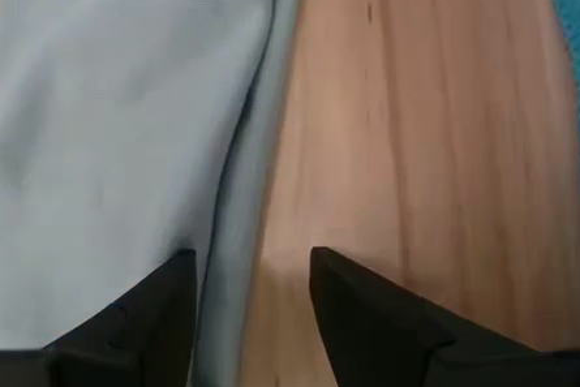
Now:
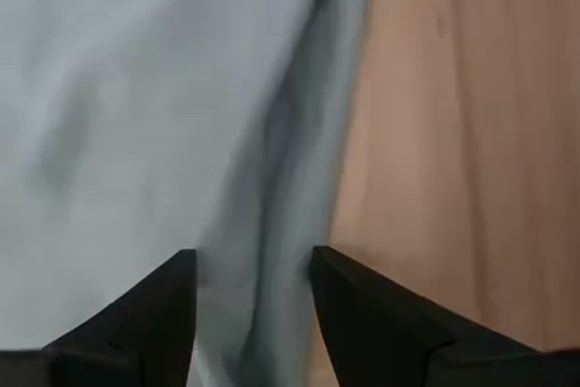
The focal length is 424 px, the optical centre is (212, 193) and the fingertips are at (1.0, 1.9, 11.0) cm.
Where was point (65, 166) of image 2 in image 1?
[21, 158]
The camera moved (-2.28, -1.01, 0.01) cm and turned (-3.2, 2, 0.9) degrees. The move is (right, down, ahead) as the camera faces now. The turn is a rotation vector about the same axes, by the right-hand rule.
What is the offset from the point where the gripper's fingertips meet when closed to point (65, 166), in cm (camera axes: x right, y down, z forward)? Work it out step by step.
In image 1: (21, 158)
Lens distortion: small
With the camera's turn undone = (21, 158) rotated by (3.2, -2, -0.9) degrees = (1, 136)
Parallax in x = 1 - 65 = -64 px
Pixels from centre = 1 - 212 = -211 px
Depth = (focal length * move right - pixels from centre * move ahead) / parallax = (424 * (-2.28) - (-211) * 0.01) / (-64) = (-966.72 - (-2.11)) / (-64) = -964.61 / (-64) = 15.1 cm
Right of the camera = (x - centre x) * depth / focal length = (65 - 212) * 15.1 / 424 = -5.2 cm
Down from the camera = (y - centre y) * depth / focal length = (166 - 193) * 15.1 / 424 = -1.0 cm
Offset = (right, down, depth) - fingertips = (-5.2, -1.0, 15.1) - (1.0, 1.9, 11.0) = (-6.2, -2.9, 4.1) cm
Between the fingers? no
